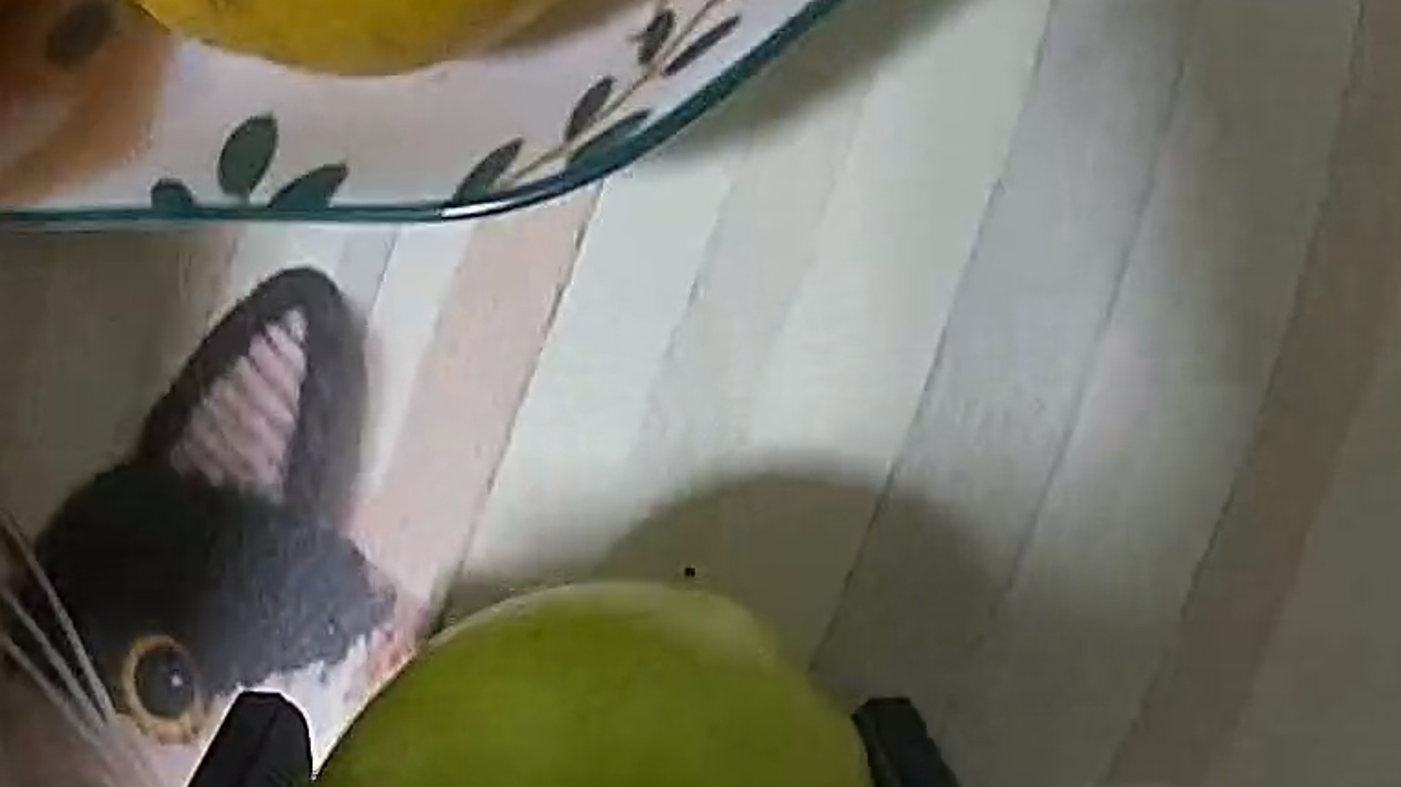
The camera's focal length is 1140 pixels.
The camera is 13 centimeters above the table.
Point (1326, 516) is 0 centimeters above the table.
